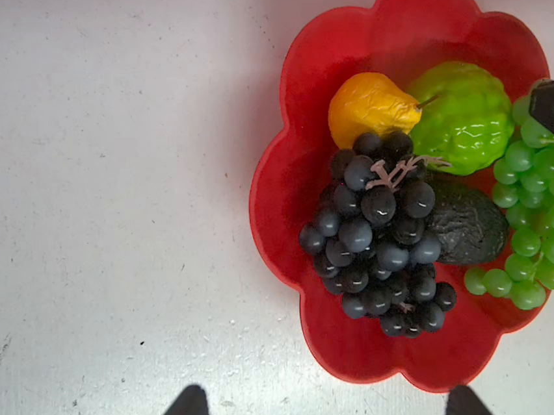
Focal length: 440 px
Q1. Tell me: right or left, which way does the red scalloped fruit bowl near 424,25 have to move to be centred across the width of the photo? Return JSON.
A1. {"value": "left"}

Q2. From the camera's view, compared with the avocado, is the yellow fruit near 372,106 right or left? Return JSON.
A2. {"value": "left"}

Q3. Quick check: is the yellow fruit near 372,106 less than 2.4 centimetres wide? Return JSON.
A3. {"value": false}

